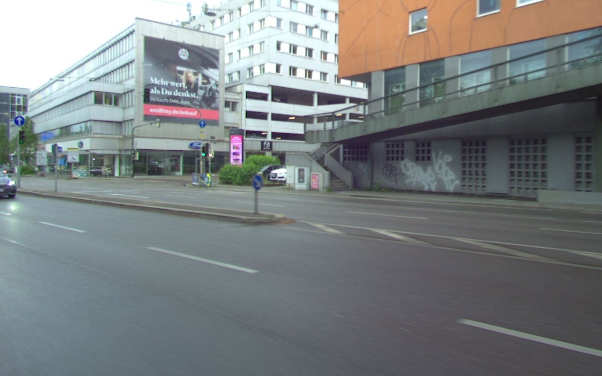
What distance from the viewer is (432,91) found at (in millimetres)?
24856

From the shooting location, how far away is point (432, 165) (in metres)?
24.8

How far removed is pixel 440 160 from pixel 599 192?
8.14 metres

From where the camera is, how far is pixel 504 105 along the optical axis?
59.1 ft

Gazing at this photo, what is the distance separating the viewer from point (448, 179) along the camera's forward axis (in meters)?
24.0

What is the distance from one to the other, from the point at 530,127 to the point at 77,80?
249 ft

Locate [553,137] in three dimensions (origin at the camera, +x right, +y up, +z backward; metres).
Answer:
(11.38, 2.18, -19.67)

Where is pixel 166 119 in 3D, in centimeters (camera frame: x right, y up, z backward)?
(-1672, 833, -5643)

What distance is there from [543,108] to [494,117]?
2126 mm

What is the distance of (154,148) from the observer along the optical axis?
55650 mm

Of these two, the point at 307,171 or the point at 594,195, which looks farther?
the point at 307,171

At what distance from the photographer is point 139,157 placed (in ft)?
179

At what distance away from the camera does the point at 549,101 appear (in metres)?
17.9

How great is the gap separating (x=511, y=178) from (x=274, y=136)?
56.6 metres

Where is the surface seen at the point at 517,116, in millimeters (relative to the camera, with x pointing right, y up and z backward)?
(10319, 3322, -20835)

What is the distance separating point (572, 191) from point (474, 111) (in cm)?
506

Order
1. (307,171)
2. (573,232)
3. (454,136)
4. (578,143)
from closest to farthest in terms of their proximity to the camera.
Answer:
(573,232), (578,143), (454,136), (307,171)

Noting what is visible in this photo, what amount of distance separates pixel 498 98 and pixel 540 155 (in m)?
4.17

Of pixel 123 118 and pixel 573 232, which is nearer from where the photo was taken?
pixel 573 232

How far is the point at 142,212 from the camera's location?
14805mm

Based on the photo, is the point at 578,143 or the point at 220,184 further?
the point at 220,184

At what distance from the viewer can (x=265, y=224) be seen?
11.2 m

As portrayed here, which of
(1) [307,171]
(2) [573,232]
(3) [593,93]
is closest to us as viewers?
(2) [573,232]
